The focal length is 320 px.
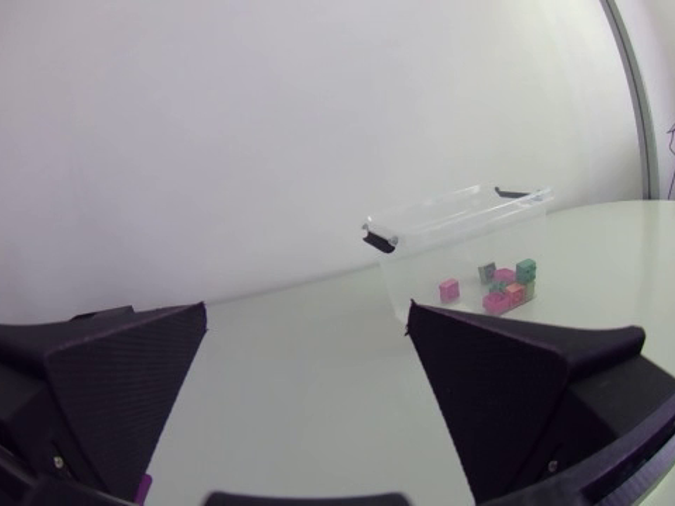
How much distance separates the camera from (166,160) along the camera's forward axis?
704mm

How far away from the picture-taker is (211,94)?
67.7 centimetres

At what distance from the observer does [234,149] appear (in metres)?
0.721

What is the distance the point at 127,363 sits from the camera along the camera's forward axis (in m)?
0.062

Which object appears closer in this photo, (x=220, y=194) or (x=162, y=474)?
(x=162, y=474)

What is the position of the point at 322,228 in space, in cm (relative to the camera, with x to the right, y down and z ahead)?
(-3.7, -6.1, 79.4)

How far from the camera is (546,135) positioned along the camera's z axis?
80.6 cm

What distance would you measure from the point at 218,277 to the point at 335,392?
0.522m

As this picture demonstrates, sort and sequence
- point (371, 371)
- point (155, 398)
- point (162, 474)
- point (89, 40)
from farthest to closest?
1. point (89, 40)
2. point (371, 371)
3. point (162, 474)
4. point (155, 398)

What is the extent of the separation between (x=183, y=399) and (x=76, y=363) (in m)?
0.456

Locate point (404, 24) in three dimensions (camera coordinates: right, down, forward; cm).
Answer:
(19.7, -60.5, 68.4)

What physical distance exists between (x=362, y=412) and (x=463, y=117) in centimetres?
76.2

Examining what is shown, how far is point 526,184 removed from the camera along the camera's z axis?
83.3 centimetres

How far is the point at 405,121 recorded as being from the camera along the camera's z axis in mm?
752

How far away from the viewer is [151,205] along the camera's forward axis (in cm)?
72.6

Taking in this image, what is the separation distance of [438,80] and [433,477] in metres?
0.848

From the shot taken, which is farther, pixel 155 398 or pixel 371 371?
pixel 371 371

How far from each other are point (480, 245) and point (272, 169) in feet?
1.743

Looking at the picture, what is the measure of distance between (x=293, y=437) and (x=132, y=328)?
32.0cm

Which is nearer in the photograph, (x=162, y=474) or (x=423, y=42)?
(x=162, y=474)

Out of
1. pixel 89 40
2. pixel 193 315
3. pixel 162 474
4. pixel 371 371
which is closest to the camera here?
pixel 193 315

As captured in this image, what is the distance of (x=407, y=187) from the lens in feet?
2.603

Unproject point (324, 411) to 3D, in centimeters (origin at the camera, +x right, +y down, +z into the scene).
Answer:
(-1.3, 19.5, 35.8)
